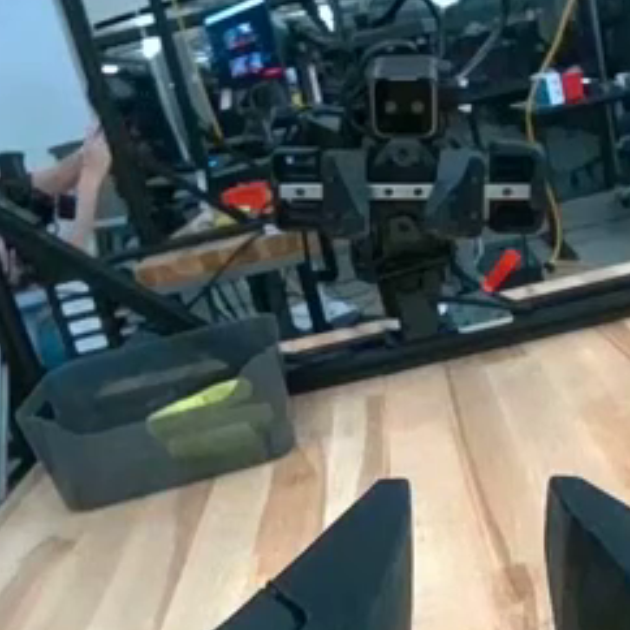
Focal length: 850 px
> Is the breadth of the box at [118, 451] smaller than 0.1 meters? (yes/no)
No.
